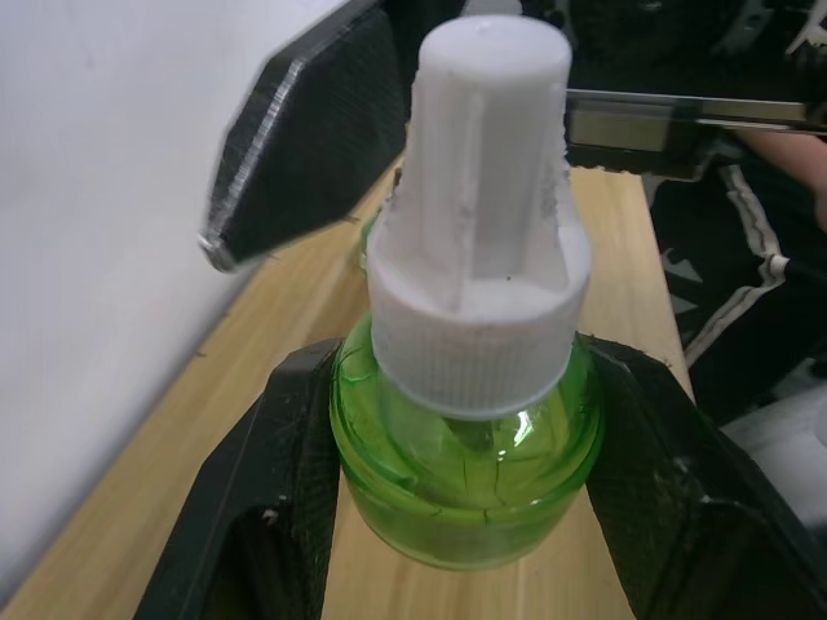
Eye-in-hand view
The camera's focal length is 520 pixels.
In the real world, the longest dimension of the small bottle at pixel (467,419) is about 7.3 centimetres.
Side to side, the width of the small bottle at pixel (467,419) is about 2.5 centimetres.
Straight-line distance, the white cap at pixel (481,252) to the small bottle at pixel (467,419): 2.2 centimetres.
